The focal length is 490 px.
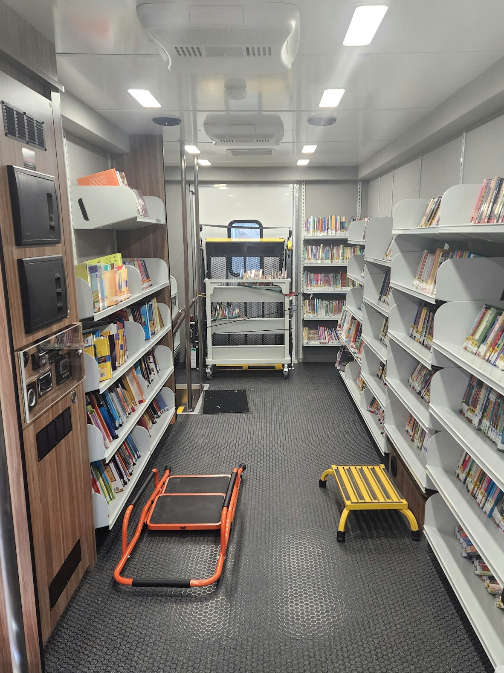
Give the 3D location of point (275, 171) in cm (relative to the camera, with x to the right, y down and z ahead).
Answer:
(32, -220, 664)

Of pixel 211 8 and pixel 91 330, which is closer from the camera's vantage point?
pixel 211 8

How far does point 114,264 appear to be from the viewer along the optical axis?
3.26 m

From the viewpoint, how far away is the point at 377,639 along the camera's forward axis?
2.12 metres

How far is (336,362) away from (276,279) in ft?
4.21

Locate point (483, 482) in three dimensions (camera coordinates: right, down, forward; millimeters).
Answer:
(1062, 668, 2215)

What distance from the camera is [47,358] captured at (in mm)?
2069

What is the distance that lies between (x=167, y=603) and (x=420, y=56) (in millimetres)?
2918

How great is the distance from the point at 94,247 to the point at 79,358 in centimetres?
170

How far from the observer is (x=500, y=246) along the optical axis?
270 centimetres

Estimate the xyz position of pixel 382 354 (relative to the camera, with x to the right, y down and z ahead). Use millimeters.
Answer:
(1028, 145, 3844)

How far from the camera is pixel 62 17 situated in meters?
2.02

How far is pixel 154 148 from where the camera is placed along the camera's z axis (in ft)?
13.9

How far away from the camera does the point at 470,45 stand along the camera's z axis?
7.38ft

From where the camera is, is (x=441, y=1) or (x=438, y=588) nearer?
(x=441, y=1)

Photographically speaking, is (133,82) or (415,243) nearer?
(133,82)

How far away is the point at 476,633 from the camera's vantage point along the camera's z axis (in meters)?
1.99

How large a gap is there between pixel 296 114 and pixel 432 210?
126 centimetres

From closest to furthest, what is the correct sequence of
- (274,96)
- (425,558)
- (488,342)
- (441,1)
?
(441,1), (488,342), (425,558), (274,96)

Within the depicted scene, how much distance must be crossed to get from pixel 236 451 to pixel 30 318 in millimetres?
2497

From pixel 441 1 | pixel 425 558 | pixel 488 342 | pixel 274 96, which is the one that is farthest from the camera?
pixel 274 96

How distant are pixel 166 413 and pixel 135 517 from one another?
3.98 feet

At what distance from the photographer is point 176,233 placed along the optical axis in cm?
681
